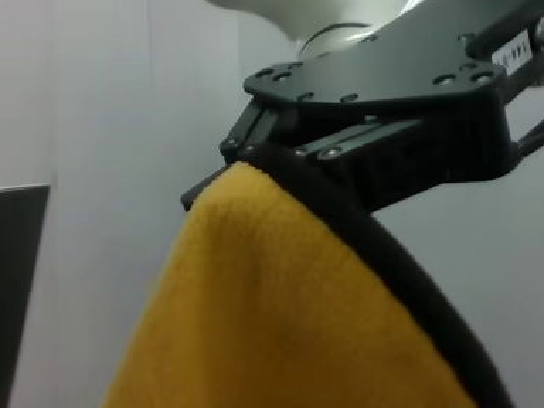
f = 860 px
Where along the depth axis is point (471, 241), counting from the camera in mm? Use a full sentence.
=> The range from the camera to point (471, 241) is 699 mm.
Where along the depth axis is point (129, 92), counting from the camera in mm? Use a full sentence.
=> The range from the camera to point (129, 92) is 908 mm.
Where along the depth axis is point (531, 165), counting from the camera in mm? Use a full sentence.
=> The range from the camera to point (531, 165) is 680 mm.
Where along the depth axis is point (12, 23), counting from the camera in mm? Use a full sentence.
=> The range from the camera to point (12, 23) is 955 mm.
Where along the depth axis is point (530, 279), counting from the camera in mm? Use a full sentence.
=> The range from the camera to point (530, 279) is 689 mm.
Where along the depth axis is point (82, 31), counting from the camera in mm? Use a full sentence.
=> The range from the camera to point (82, 31) is 923 mm.
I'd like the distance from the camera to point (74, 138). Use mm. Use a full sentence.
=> Measured from the camera, point (74, 138) is 947 mm away.
